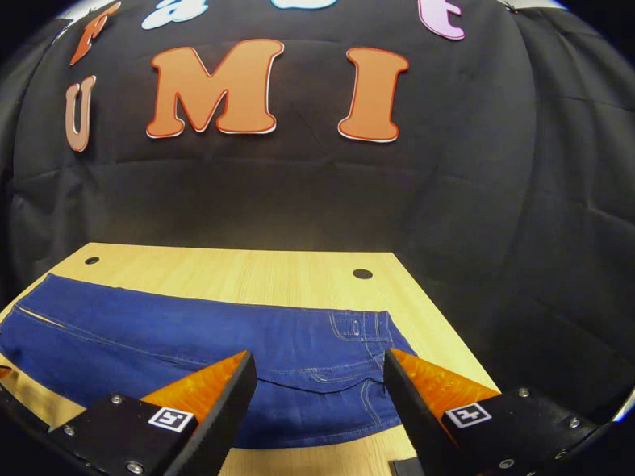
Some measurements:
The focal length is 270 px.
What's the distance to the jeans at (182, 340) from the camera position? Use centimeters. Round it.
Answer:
Approximately 34 cm
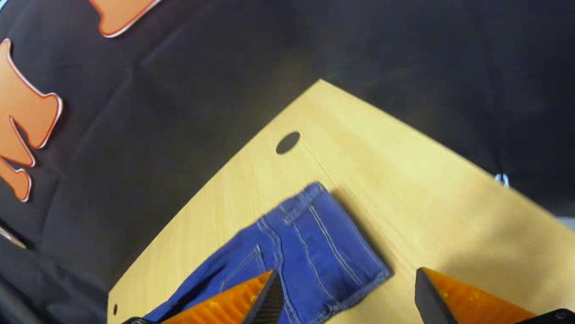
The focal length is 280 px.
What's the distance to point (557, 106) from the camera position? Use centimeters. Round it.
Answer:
Approximately 29 cm
